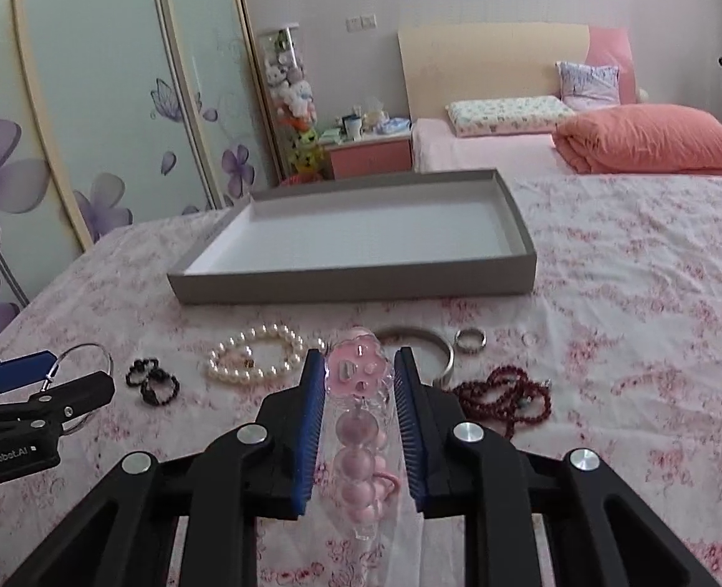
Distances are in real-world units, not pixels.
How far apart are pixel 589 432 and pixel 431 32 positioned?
2.24 metres

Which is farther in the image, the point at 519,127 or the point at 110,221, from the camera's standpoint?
the point at 519,127

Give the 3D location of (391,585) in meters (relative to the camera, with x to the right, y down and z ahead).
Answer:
(0.014, 0.131, 0.135)

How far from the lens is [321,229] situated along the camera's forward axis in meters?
0.43

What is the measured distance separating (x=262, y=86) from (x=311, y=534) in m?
2.46

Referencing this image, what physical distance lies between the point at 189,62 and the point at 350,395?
1789mm

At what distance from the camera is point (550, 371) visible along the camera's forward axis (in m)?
0.22

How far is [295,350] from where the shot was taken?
272 mm

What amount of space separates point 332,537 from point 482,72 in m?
2.30

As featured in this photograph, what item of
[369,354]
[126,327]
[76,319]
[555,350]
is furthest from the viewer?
[76,319]

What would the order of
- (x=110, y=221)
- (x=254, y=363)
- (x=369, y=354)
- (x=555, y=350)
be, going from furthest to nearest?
1. (x=110, y=221)
2. (x=254, y=363)
3. (x=555, y=350)
4. (x=369, y=354)

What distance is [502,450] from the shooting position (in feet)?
0.23

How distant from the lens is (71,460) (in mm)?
204

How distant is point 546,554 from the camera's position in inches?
5.00

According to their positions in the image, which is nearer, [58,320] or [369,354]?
[369,354]

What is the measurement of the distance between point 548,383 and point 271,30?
7.558ft

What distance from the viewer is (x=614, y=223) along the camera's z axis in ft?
1.12

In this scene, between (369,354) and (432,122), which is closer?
(369,354)

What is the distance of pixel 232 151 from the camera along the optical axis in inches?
70.69

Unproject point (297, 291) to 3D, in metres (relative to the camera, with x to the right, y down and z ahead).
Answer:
(-0.053, -0.001, 0.315)

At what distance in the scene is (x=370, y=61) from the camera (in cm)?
198.0

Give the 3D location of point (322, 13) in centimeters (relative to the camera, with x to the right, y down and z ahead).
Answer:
(-23.2, -164.0, 182.3)

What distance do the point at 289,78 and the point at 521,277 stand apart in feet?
6.82
